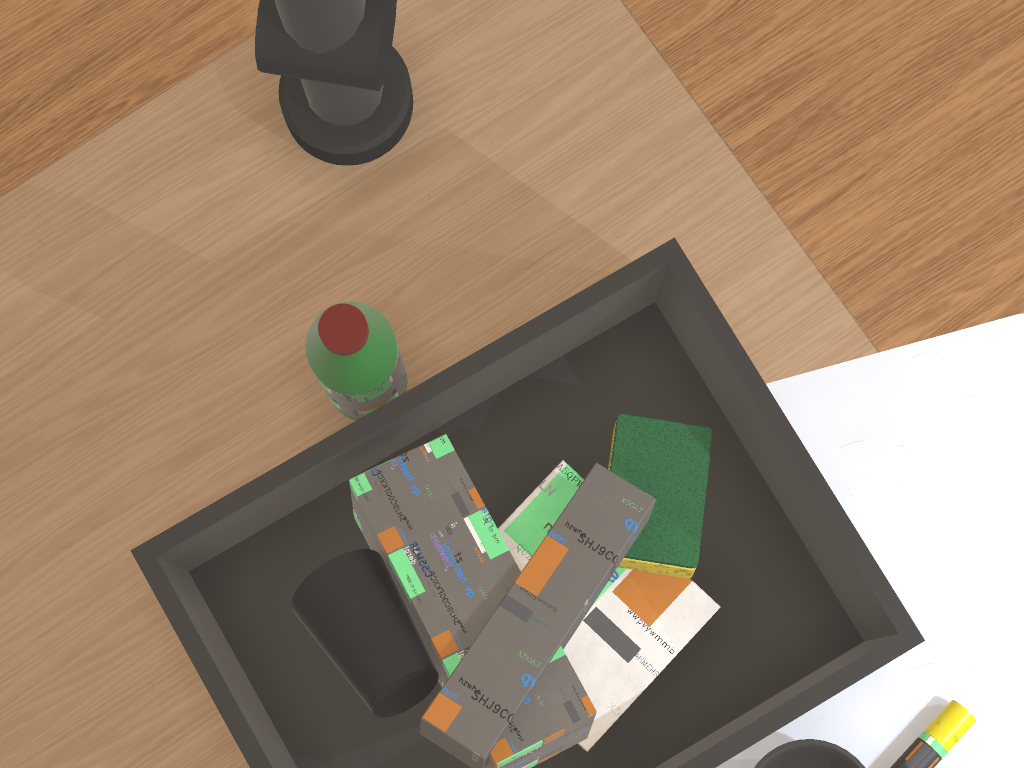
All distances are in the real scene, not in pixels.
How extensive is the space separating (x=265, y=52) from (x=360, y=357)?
0.665 ft

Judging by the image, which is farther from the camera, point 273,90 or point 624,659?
point 273,90

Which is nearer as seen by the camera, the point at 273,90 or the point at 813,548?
the point at 813,548

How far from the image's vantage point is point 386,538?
1158mm

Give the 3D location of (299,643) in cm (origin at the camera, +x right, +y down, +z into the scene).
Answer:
(-14.6, 17.8, 127.2)

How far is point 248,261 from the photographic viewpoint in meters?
1.323

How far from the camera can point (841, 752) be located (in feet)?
4.030

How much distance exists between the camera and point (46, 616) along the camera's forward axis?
1.279 meters

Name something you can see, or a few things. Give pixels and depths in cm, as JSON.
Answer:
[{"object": "sponge", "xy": [673, 484], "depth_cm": 121.9}, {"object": "bottle", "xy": [356, 358], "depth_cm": 114.9}]

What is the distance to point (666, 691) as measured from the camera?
1265mm

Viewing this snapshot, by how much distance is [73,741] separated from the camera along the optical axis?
1.264 m

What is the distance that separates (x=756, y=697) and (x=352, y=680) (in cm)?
29.6

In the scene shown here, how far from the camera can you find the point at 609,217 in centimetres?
132.8

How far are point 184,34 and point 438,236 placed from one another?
35.86 inches

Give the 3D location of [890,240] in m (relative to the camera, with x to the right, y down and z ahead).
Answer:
(0.424, -0.161, 2.080)

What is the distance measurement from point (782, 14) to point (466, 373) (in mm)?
1084

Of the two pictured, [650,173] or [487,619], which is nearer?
[487,619]

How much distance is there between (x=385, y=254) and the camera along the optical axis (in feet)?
4.343
